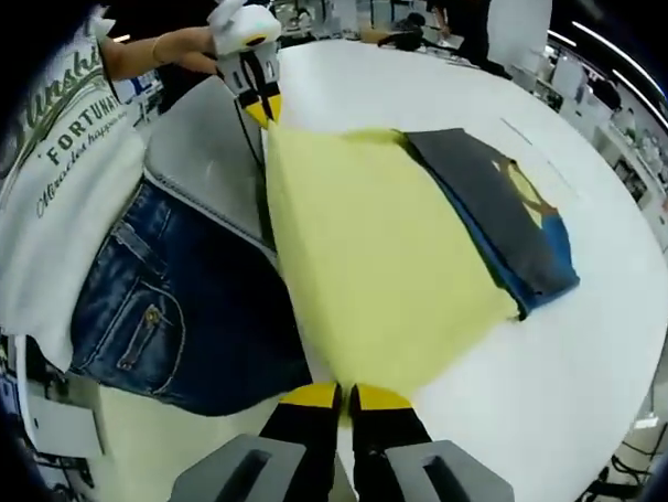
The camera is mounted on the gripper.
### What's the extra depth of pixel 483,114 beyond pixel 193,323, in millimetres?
221 millimetres

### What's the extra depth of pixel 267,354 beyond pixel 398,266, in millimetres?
82 millimetres

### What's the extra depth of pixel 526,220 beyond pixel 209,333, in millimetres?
31 millimetres

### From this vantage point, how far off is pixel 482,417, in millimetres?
142 millimetres

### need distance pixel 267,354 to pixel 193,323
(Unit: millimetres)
143 millimetres

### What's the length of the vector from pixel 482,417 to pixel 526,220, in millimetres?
244 millimetres

